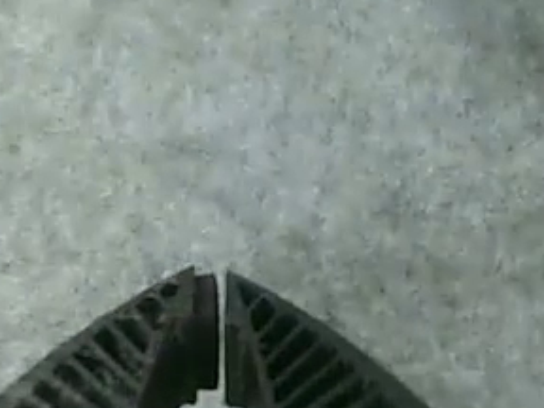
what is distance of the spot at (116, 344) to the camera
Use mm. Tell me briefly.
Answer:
About 112 mm from the camera.
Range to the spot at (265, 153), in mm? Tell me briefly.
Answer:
135 mm.
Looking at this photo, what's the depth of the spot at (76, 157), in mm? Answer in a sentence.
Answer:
The spot at (76, 157) sits about 136 mm away.
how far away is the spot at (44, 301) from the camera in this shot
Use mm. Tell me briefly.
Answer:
136 mm.
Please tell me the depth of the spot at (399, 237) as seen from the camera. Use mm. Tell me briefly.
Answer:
134 mm or so.
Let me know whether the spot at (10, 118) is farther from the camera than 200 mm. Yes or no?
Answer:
No.
